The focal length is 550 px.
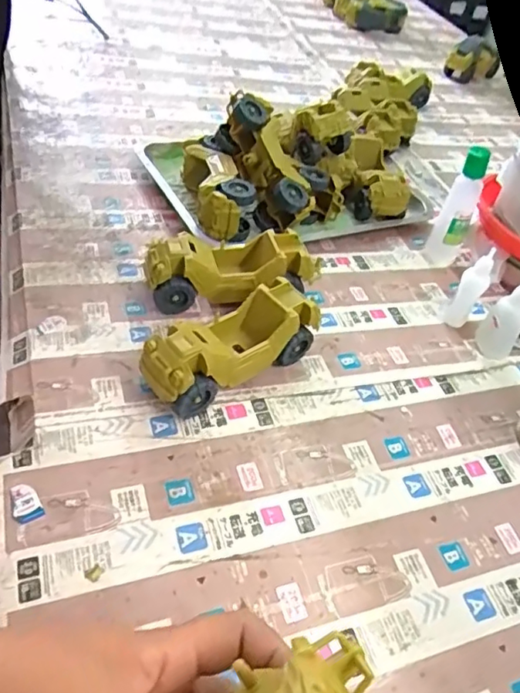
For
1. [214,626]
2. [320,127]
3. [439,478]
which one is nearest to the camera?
[214,626]

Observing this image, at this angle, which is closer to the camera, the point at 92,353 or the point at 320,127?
the point at 92,353

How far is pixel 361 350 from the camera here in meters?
0.549

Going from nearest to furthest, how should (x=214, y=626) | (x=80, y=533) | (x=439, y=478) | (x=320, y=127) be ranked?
(x=214, y=626)
(x=80, y=533)
(x=439, y=478)
(x=320, y=127)

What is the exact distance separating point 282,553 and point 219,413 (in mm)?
127

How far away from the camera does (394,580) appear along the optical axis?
39.7 centimetres

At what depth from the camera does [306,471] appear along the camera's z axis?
1.455 ft

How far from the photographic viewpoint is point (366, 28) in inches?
55.33

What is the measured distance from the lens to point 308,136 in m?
0.679

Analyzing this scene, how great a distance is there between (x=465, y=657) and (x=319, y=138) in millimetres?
545

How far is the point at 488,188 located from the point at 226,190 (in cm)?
33.7

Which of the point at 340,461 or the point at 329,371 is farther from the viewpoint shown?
the point at 329,371

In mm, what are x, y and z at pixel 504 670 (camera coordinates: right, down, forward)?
(165, 218, 371)

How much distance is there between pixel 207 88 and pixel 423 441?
76.5cm

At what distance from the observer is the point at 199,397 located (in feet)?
1.449

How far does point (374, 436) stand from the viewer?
0.478m

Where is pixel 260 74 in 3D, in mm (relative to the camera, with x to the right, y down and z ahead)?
(1, -531, 1077)

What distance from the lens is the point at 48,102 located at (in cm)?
83.3

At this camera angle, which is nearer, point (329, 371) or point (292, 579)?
point (292, 579)

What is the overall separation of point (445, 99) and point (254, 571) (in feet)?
3.540

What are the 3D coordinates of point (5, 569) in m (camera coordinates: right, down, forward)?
(-0.162, 0.142, 0.351)

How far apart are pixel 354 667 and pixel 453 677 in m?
0.171

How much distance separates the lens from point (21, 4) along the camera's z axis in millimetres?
1099
